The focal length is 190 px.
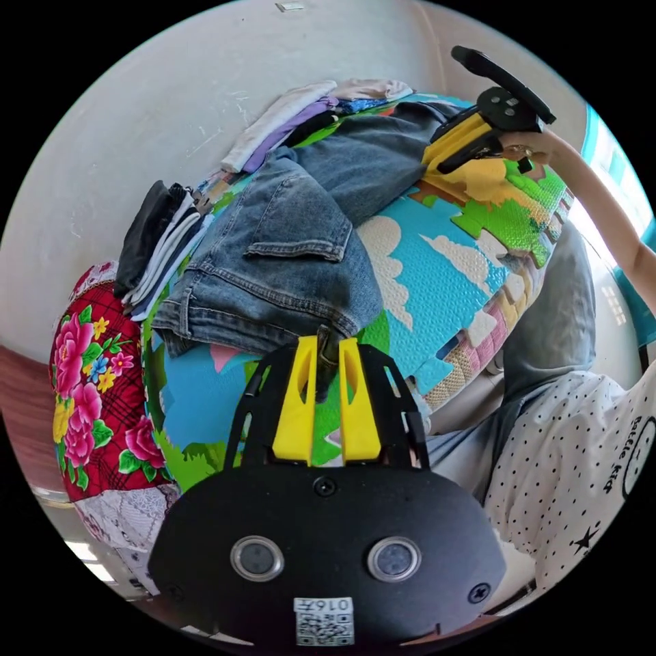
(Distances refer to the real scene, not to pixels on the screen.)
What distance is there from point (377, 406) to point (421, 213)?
1.010 ft

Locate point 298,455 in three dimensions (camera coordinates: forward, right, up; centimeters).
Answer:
(6.0, -1.1, -4.2)

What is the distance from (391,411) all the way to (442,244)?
0.851 ft

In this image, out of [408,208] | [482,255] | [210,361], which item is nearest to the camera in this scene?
[482,255]

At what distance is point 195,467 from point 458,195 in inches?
28.04

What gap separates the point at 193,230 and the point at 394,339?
0.62 metres

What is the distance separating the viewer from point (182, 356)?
355mm

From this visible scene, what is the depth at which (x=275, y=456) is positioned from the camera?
6.1 cm

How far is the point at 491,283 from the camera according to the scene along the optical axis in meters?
0.20

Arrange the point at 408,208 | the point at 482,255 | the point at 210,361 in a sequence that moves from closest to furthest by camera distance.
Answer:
the point at 482,255, the point at 408,208, the point at 210,361

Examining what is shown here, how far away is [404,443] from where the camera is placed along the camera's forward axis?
6.2 cm

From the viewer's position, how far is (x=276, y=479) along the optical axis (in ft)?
0.15

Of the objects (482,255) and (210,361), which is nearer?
(482,255)

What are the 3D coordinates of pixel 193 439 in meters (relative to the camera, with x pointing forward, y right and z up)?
(0.299, -0.280, -0.212)

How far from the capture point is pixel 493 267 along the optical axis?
20.0cm

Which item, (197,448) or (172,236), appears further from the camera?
(172,236)

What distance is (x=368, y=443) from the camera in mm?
63

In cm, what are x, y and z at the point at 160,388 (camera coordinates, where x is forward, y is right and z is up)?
(36.2, -42.6, -13.3)

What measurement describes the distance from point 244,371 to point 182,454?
273mm

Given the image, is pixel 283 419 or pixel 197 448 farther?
pixel 197 448

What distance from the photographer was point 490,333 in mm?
219

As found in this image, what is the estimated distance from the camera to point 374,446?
62 millimetres

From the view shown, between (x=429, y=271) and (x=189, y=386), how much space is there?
0.47 meters
